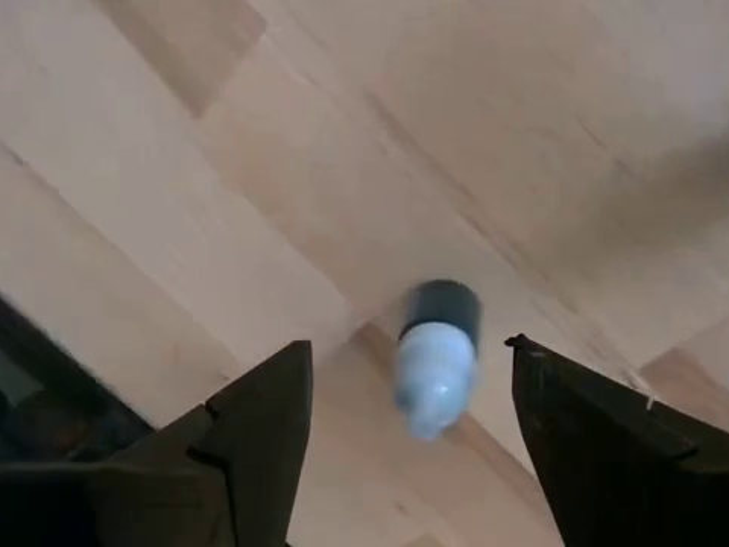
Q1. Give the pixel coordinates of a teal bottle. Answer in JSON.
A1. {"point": [435, 357]}

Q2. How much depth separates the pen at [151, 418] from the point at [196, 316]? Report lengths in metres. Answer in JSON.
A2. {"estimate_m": null}

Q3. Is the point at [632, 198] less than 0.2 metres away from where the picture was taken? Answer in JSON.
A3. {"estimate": true}

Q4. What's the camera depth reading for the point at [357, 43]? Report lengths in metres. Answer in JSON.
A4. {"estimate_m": 0.114}

